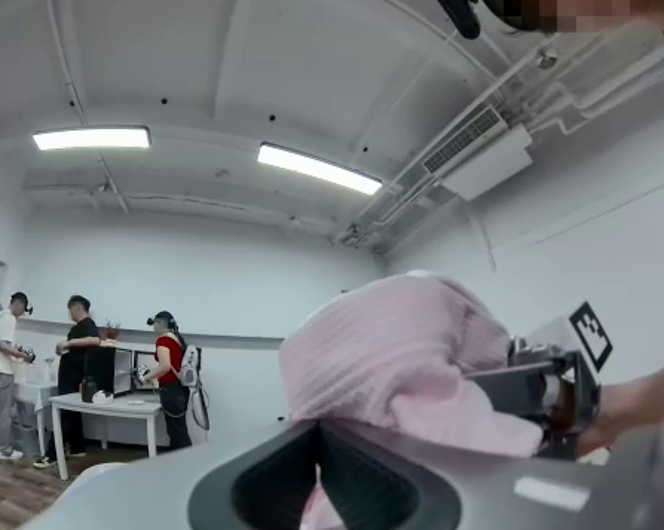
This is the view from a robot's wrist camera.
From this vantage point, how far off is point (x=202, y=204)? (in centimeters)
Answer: 253.7 cm
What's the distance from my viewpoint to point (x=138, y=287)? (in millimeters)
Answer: 2073 mm
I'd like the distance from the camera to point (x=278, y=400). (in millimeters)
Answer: 2330 mm
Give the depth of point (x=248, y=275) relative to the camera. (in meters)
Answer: 2.716 m
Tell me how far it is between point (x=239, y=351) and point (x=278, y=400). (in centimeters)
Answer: 77.2 cm
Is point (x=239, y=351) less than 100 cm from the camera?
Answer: no
